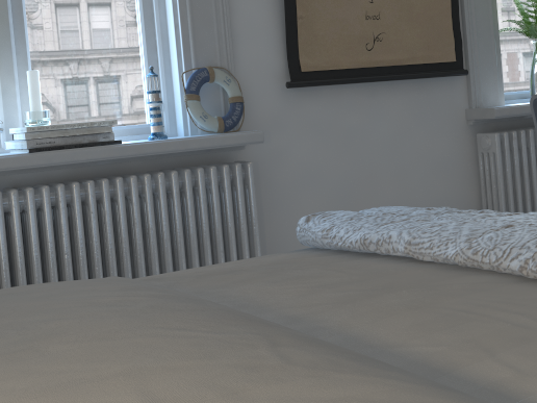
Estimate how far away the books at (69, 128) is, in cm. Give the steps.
Opposite edges: (9, 132), (114, 125)
Real size ≈ 31.9 cm
Apparent size = sqrt((114 - 9)^2 + (132 - 125)^2) = 105 px
Focal length ≈ 920 px
Depth = focal length * real size / apparent size = 920 * 31.9 / 105 = 279.5 cm
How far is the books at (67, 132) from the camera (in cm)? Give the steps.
Opposite edges: (11, 133), (112, 128)
Real size ≈ 30.8 cm
Apparent size = sqrt((112 - 11)^2 + (133 - 128)^2) = 101 px
Depth = focal length * real size / apparent size = 920 * 30.8 / 101 = 280.6 cm
